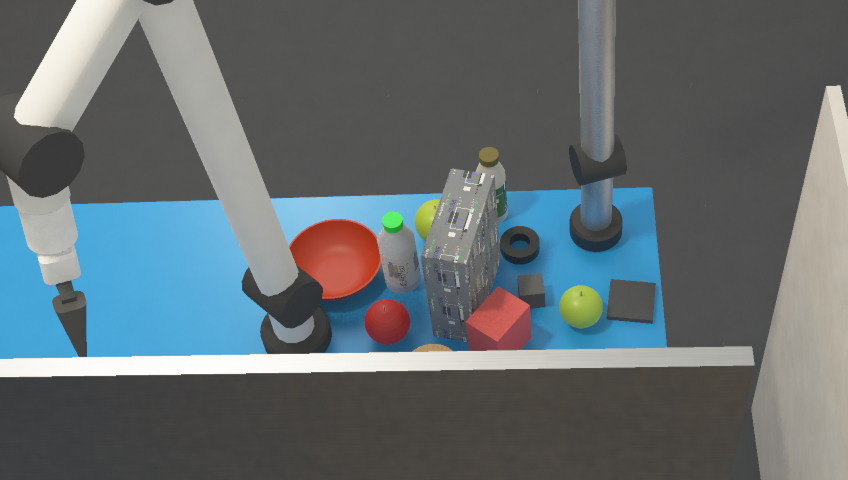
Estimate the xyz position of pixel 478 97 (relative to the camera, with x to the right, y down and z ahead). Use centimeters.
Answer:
(13.8, -36.2, 317.6)

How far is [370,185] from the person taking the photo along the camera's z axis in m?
3.033

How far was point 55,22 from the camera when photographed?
3.500 meters

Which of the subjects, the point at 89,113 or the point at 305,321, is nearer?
the point at 305,321

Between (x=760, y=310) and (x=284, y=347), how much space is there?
1.282 meters

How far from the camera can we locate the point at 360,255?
6.444ft

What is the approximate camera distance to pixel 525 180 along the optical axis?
2.997 meters

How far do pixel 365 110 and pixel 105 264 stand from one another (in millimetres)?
1284

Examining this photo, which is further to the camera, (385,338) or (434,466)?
(385,338)

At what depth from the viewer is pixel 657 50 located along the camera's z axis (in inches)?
126.66

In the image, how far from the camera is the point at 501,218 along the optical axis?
198.0 cm

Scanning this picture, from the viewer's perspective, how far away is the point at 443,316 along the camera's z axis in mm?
1817

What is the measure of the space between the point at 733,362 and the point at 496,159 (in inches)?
32.19

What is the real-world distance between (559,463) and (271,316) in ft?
2.125

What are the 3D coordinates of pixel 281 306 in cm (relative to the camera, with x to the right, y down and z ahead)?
(-19.8, 9.2, 173.6)

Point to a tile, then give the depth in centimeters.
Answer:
[631, 301], 186.3 centimeters

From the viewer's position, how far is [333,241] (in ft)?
6.491

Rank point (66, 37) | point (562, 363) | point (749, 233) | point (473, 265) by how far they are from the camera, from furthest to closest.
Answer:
point (749, 233) → point (473, 265) → point (66, 37) → point (562, 363)
